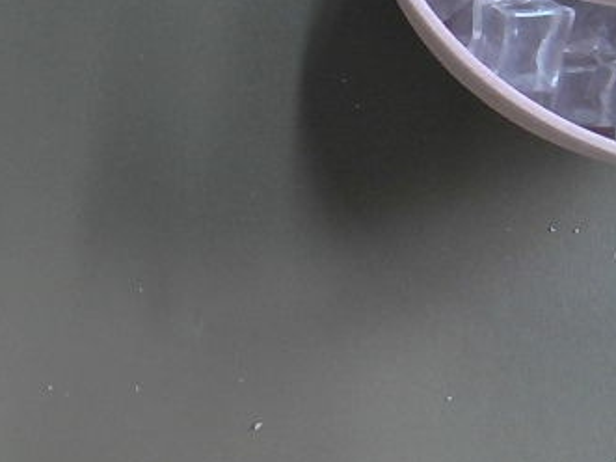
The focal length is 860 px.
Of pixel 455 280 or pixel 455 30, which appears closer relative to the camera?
pixel 455 30

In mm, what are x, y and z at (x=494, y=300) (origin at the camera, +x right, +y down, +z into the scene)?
(65, 25, 315)

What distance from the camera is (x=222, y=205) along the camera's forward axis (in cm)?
31.8

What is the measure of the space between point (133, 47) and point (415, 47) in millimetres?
105

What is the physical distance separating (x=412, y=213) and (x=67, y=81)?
138 millimetres

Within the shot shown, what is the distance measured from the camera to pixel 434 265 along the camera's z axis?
0.32m

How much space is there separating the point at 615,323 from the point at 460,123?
88mm

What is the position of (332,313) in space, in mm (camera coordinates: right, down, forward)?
(9, 30, 315)

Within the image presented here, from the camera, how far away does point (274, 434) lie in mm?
311

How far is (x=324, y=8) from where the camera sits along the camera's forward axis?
1.063 feet

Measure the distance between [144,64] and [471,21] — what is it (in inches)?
5.00

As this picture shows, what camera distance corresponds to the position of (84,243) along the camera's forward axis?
1.038 ft

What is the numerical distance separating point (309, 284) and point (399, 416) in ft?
0.18

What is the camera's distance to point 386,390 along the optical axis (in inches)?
12.30

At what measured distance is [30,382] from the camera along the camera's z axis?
31.2 cm

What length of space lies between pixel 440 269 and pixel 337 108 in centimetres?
6.9

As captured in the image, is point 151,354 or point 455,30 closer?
point 455,30

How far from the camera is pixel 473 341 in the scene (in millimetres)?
314

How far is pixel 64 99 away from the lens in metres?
0.32

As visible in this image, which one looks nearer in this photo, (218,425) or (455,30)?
(455,30)

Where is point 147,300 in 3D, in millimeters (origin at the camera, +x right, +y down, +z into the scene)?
(-59, 26, 315)
